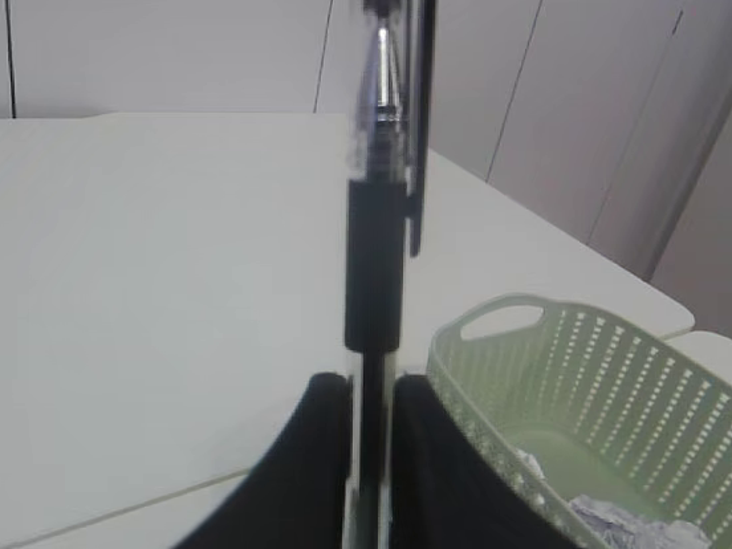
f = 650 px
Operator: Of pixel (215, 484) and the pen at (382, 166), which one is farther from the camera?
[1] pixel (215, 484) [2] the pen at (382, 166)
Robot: 1
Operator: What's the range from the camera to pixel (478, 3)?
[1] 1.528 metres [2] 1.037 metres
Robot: 2
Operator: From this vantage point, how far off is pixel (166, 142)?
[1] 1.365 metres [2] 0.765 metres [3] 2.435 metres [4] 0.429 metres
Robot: 2
